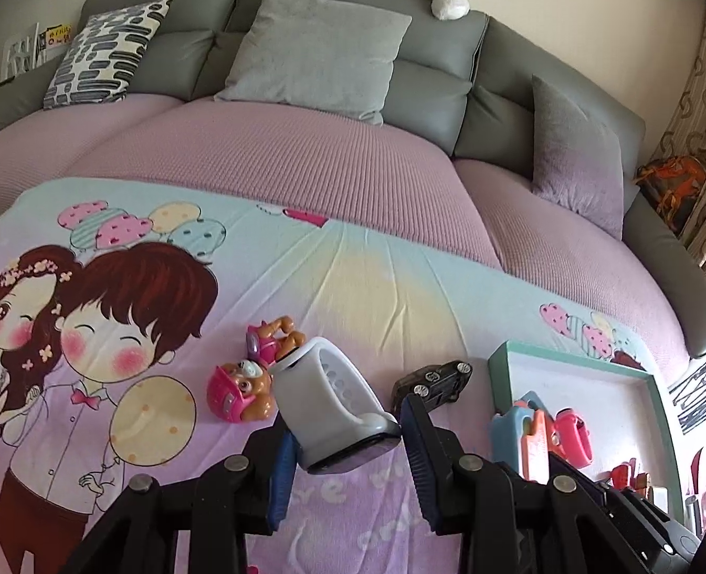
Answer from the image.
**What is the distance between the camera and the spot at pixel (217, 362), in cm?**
21

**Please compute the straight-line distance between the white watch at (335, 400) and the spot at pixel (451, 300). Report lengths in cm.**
25

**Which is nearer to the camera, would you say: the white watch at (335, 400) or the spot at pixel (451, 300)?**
white watch at (335, 400)

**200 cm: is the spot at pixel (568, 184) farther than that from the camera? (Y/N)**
N.

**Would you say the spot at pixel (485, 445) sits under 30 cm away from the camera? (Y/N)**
Y.

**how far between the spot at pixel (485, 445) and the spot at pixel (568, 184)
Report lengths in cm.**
79

